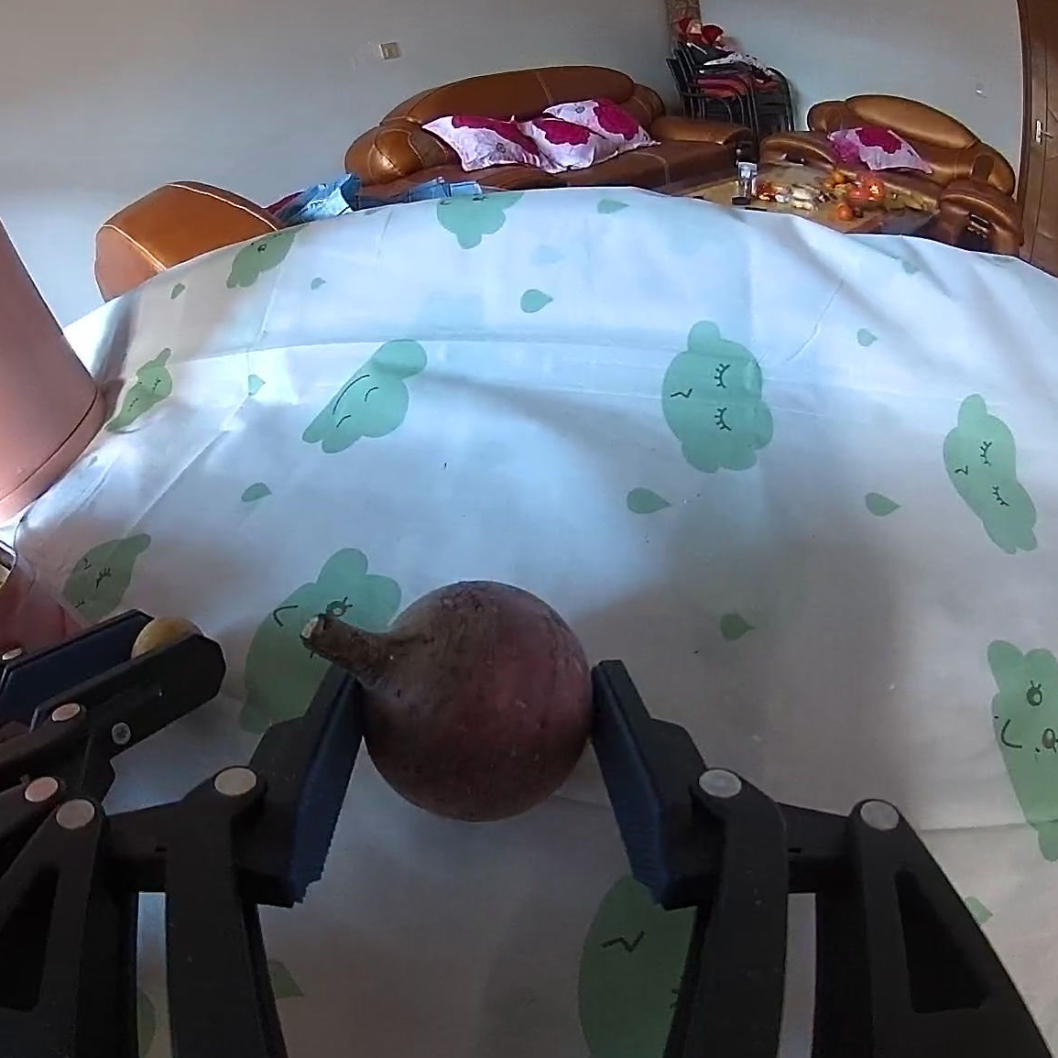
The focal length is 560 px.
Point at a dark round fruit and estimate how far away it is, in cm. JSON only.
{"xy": [481, 714], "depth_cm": 9.3}
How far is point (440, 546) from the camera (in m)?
0.179
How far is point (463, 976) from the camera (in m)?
0.092
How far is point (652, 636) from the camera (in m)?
0.141
